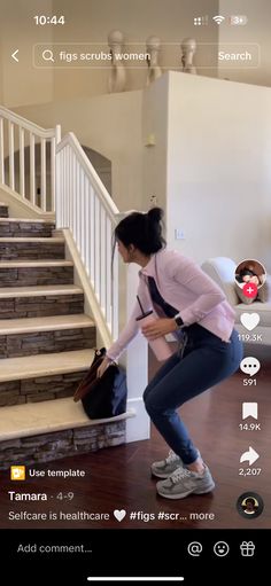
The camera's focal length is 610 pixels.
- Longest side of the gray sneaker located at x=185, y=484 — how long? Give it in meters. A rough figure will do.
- That's around 0.25 meters.
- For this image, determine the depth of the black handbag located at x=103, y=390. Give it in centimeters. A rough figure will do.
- It's about 313 centimeters away.
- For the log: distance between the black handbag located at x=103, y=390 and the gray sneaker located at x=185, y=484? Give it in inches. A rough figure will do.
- It's about 26 inches.
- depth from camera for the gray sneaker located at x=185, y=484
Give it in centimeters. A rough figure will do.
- 270 centimeters.
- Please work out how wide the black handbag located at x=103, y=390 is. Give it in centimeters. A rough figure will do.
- roughly 35 centimeters
